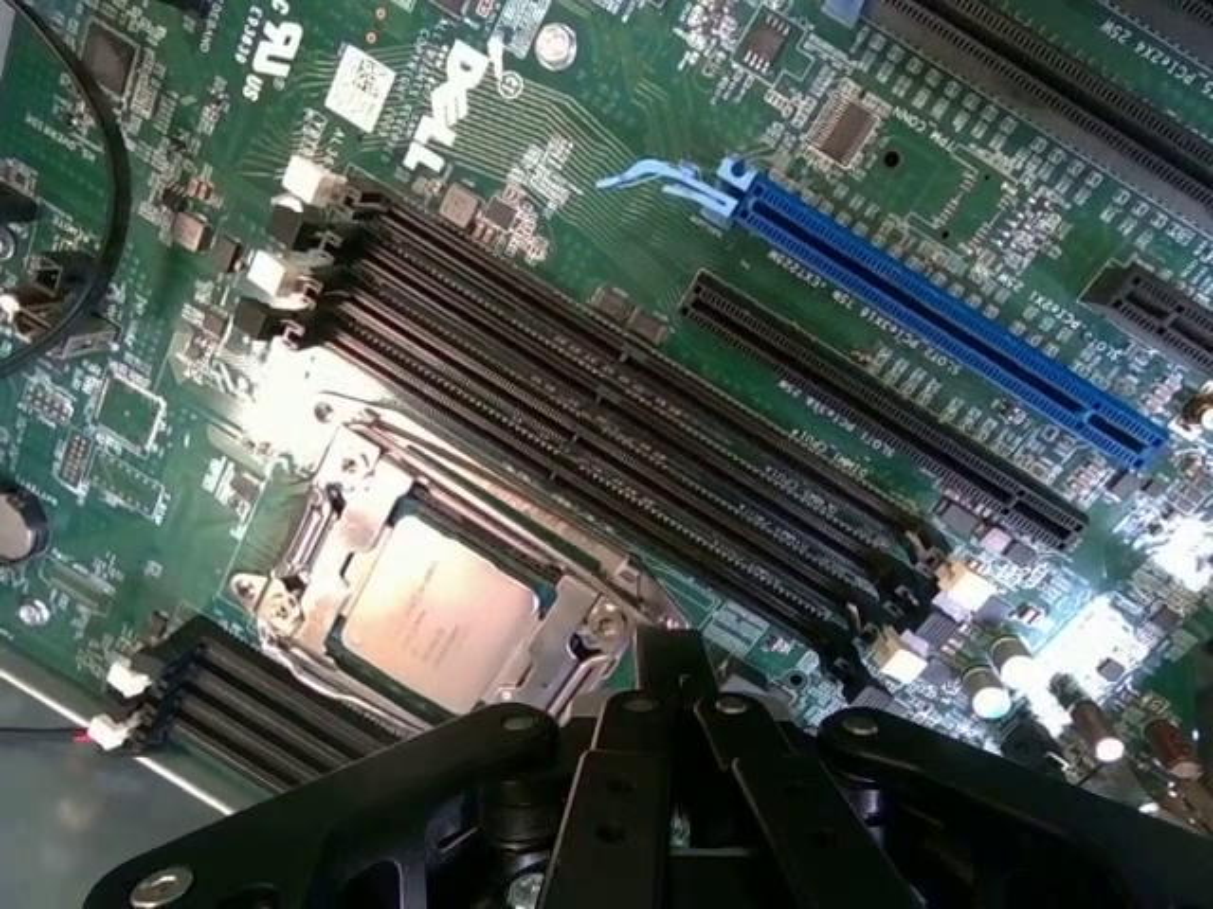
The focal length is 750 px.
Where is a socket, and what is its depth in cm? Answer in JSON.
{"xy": [571, 654], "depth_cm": 17.6}
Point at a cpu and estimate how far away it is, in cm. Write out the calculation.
Position in the image: (440, 610)
Edges: (369, 574), (505, 660)
Span in pixels = √((505 - 369)² + (660 - 574)²) = 161 px
Physical span ≈ 3.9 cm
Depth = focal length · physical span / span in pixels = 750 · 3.9 / 161 = 18.2 cm
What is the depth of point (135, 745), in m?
0.20
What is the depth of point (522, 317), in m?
0.16
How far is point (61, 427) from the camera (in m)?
0.19
